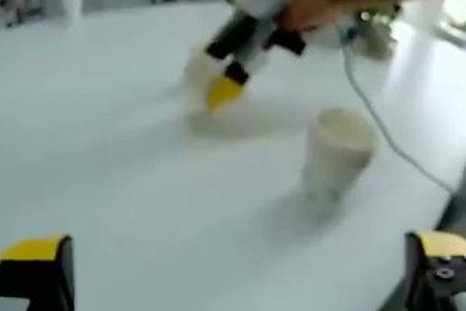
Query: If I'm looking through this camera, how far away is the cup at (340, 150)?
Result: ~25.9 centimeters
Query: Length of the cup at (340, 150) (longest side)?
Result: ~10.2 centimeters
